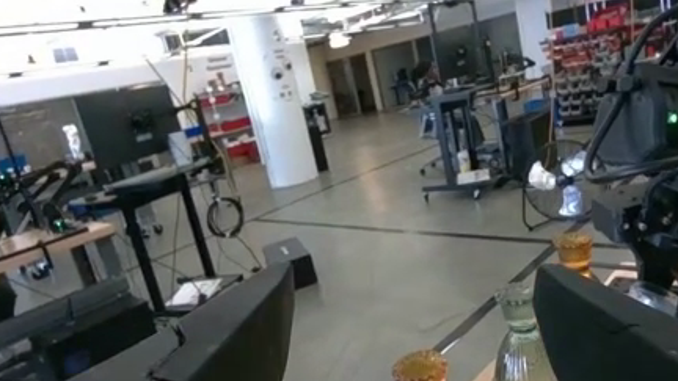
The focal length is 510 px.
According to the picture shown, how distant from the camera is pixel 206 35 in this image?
4.80 metres

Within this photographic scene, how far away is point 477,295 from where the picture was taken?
97.70 inches

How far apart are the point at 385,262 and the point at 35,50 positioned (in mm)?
3475

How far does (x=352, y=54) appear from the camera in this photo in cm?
528.3

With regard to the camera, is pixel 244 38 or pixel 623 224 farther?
pixel 244 38

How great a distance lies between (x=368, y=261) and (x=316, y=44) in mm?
2837

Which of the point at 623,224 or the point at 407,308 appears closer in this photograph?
the point at 623,224

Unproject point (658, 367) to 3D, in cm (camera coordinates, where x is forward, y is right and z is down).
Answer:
(6.5, 4.3, 2.4)

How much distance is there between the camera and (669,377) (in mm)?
63

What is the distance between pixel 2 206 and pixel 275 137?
2762 mm

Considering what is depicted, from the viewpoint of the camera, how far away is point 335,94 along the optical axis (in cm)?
546.8

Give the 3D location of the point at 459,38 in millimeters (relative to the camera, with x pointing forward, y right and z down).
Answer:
(4786, 1147, -1449)

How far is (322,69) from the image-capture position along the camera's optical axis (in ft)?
17.57

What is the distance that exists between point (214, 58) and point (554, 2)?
325.7 centimetres

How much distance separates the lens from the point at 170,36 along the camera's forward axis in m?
4.81

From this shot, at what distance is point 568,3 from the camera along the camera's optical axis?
462.2cm

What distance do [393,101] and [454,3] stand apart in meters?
1.11

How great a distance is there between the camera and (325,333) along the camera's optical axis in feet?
8.32

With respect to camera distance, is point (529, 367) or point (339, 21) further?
point (339, 21)

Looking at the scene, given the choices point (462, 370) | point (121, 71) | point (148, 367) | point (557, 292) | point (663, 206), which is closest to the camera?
point (148, 367)

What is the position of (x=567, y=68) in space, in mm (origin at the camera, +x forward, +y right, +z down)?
(4541, 2099, -1125)

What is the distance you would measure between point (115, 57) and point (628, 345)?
16.943 ft

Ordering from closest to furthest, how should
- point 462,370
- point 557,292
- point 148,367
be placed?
1. point 148,367
2. point 557,292
3. point 462,370
